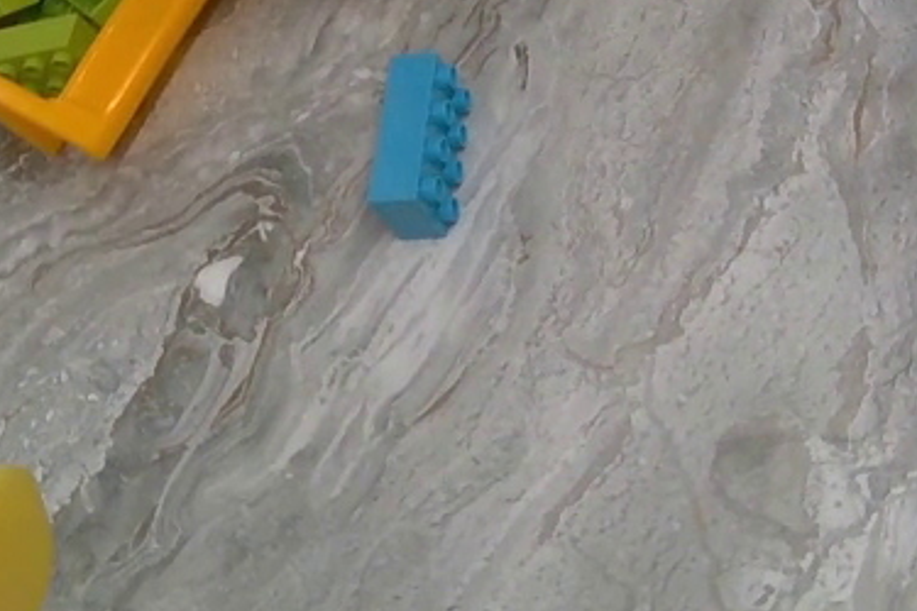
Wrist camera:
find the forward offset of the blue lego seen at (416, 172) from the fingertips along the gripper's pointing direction ~23.4 cm
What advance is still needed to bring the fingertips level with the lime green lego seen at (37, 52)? ~33.8 cm
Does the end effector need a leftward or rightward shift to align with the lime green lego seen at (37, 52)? Left
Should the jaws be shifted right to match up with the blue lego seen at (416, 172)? No
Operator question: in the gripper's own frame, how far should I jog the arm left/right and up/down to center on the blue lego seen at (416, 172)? Left: 3.6 cm, down: 7.7 cm
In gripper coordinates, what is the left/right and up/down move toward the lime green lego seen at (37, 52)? Left: 21.7 cm, down: 6.9 cm
